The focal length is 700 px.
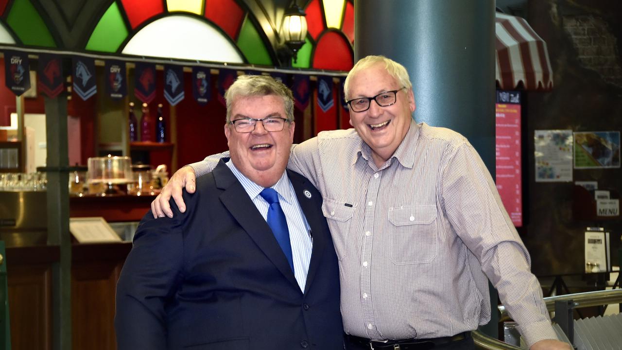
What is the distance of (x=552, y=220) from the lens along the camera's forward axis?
8.17m

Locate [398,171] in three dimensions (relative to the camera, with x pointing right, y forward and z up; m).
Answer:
(0.28, 2.22, 0.01)

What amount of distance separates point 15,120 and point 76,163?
1.10 meters

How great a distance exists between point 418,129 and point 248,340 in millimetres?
873

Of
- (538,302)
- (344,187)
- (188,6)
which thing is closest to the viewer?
(538,302)

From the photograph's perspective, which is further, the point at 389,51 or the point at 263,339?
the point at 389,51

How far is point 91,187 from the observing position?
735cm

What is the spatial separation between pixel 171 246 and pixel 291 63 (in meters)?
5.91

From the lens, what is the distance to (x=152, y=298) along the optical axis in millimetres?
2061

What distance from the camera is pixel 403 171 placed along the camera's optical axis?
2215 mm

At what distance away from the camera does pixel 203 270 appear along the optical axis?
208cm

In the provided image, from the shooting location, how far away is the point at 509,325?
218 centimetres

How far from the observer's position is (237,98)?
2209 mm

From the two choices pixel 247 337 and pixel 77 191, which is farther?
pixel 77 191

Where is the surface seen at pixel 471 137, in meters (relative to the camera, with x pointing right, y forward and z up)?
(0.62, 2.69, 0.14)

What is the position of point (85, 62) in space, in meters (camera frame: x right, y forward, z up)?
(-1.84, 5.70, 0.92)

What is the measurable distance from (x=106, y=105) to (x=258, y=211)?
23.9 feet

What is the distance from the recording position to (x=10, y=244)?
5.19 m

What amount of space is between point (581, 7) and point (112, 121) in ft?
19.4

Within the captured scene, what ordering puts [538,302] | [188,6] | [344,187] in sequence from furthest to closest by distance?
1. [188,6]
2. [344,187]
3. [538,302]

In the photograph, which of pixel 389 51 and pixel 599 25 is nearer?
pixel 389 51

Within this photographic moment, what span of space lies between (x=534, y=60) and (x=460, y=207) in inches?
234

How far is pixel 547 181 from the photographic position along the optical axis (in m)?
8.20
